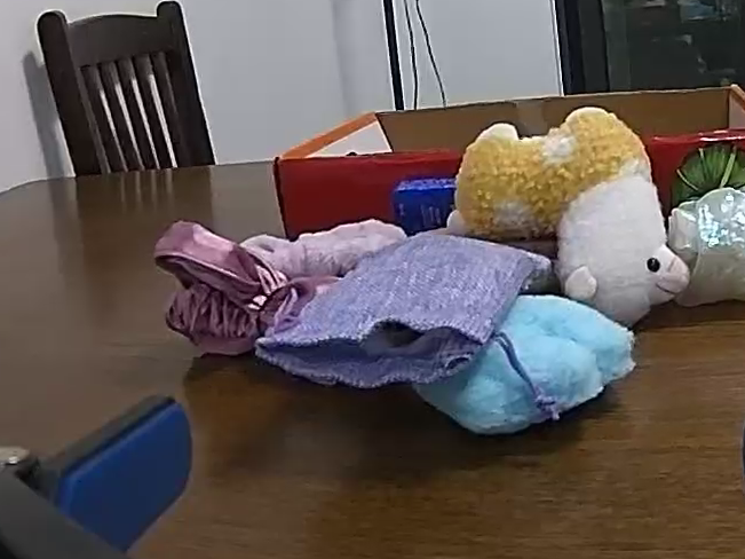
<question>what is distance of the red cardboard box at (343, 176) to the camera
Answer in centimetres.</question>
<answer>55.7 centimetres.</answer>
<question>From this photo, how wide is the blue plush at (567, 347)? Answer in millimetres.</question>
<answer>38 millimetres.</answer>
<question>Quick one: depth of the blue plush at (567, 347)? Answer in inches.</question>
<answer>12.3 inches.</answer>
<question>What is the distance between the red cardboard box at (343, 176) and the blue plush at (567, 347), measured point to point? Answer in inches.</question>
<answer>11.0 inches.</answer>
